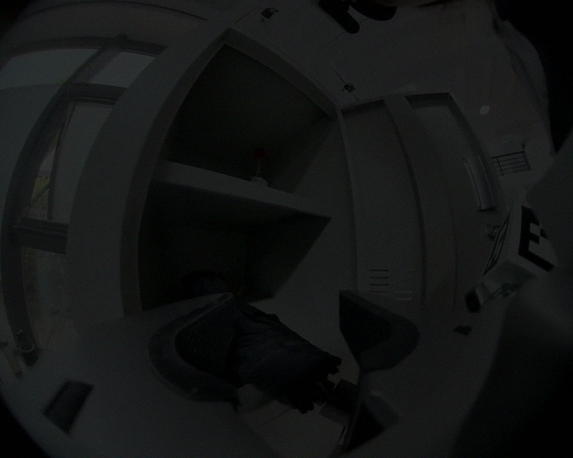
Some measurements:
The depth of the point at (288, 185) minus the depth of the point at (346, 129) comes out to 0.128 m.
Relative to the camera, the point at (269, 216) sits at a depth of 0.306 m.
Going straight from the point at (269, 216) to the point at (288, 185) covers 0.119 m.
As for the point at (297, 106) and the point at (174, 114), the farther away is the point at (297, 106).
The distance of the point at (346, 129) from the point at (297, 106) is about 0.126 m.
